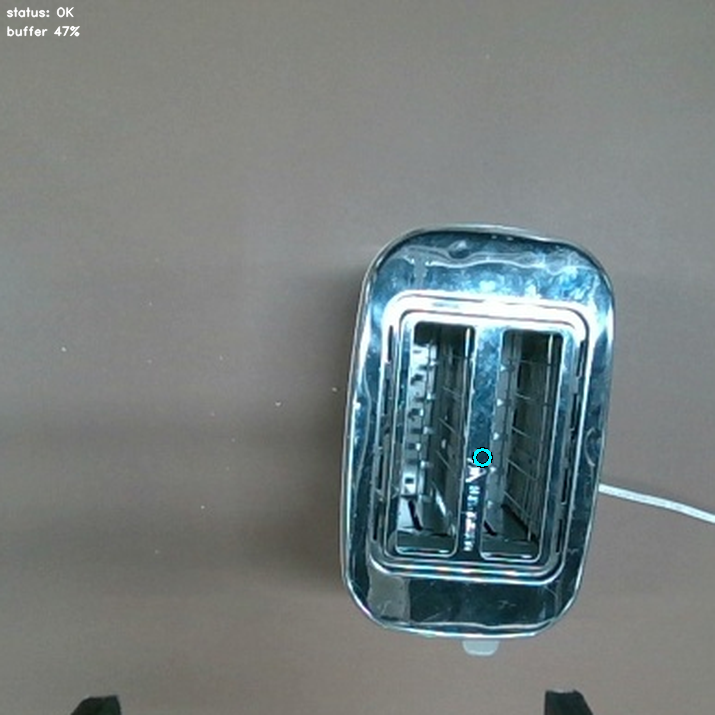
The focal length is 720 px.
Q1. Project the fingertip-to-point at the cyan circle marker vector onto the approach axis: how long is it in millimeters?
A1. about 268 millimeters

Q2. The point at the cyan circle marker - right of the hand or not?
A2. yes

